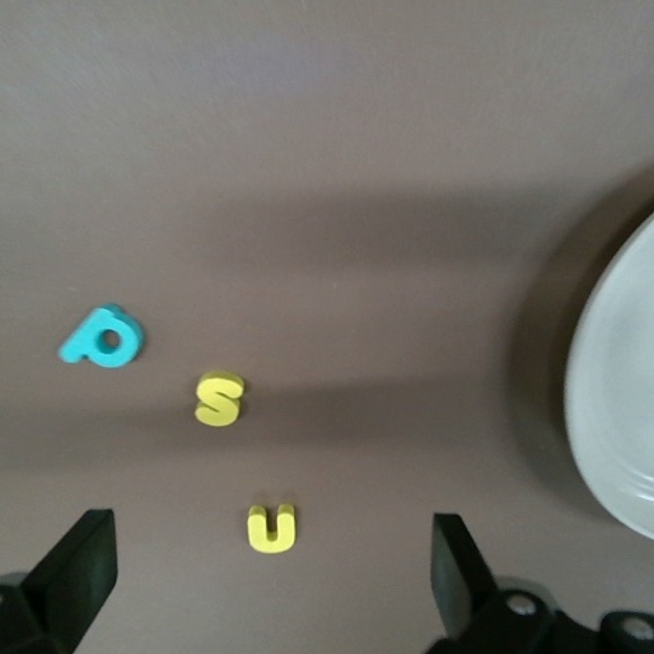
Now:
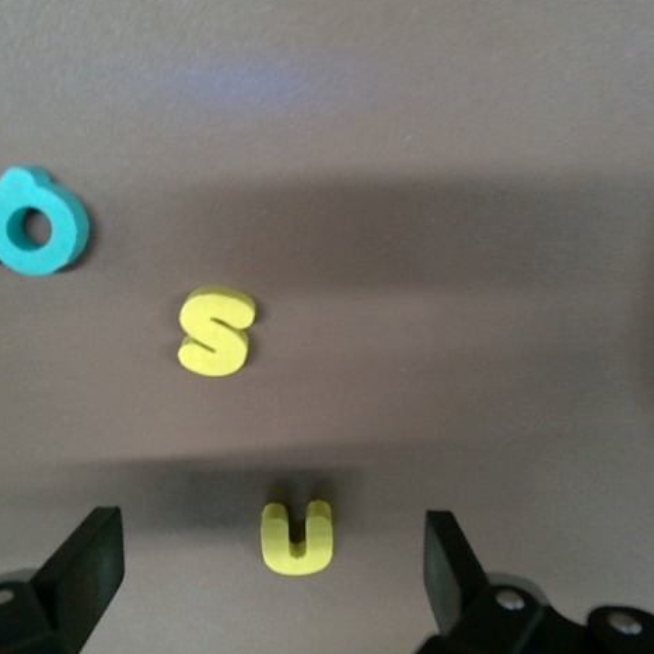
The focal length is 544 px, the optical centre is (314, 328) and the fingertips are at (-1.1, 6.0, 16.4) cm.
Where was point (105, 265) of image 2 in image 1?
[152, 359]
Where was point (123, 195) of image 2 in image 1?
[164, 318]
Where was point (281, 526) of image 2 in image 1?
[261, 520]
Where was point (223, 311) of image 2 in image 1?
[223, 388]
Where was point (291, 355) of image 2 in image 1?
[267, 411]
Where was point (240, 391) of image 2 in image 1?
[234, 434]
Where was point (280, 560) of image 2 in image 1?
[261, 543]
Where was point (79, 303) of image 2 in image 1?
[134, 382]
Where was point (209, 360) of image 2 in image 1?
[214, 416]
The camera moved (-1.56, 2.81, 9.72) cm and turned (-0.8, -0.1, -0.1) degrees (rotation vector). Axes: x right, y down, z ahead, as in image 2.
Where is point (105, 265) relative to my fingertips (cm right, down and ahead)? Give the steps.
Match in image 1: (152, 359)
Lens distortion: small
Without the rotation = (152, 359) rotated by (0.8, 0.1, 0.1) degrees = (153, 351)
Disparity in y = 351 - 265 = 86 px
Pixels from centre = 351 - 328 = 23 px
Depth = (focal length · move down - pixels from centre · move ahead) / disparity = (544 · 2.81 - 23 · 9.72) / 86 = (1528.64 - 223.56) / 86 = 1305.08 / 86 = 15.2 cm
Right of the camera = (x - centre x) · depth / focal length = (105 - 314) · 15.2 / 544 = -5.8 cm
Down from the camera = (y - centre y) · depth / focal length = (265 - 328) · 15.2 / 544 = -1.8 cm
From the fingertips = (right, down, depth) - fingertips = (-5.8, -1.8, 15.2) - (-1.1, 6.0, 16.4) = (-4.7, -7.8, -1.2) cm
Between the fingers? no
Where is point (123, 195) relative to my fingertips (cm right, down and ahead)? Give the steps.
Match in image 1: (164, 318)
Lens distortion: small
Without the rotation = (164, 318) rotated by (0.8, 0.1, 0.1) degrees = (165, 310)
Disparity in y = 310 - 195 = 115 px
Pixels from centre = 310 - 328 = -18 px
Depth = (focal length · move down - pixels from centre · move ahead) / disparity = (544 · 2.81 - (-18) · 9.72) / 115 = (1528.64 - (-174.96)) / 115 = 1703.6 / 115 = 14.8 cm
Right of the camera = (x - centre x) · depth / focal length = (123 - 314) · 14.8 / 544 = -5.2 cm
Down from the camera = (y - centre y) · depth / focal length = (195 - 328) · 14.8 / 544 = -3.6 cm
From the fingertips = (right, down, depth) - fingertips = (-5.2, -3.6, 14.8) - (-1.1, 6.0, 16.4) = (-4.1, -9.6, -1.6) cm
Between the fingers? no
